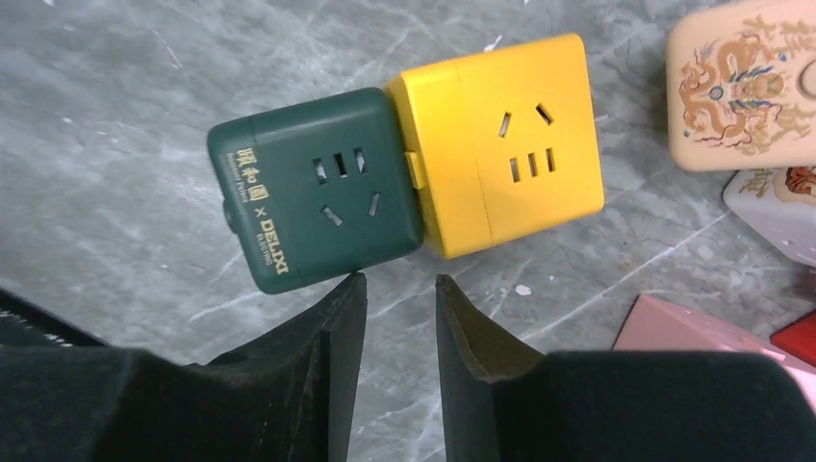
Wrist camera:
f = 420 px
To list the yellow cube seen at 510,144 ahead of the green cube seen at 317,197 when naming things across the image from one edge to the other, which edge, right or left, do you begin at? right
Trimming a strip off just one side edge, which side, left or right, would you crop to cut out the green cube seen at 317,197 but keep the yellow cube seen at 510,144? left
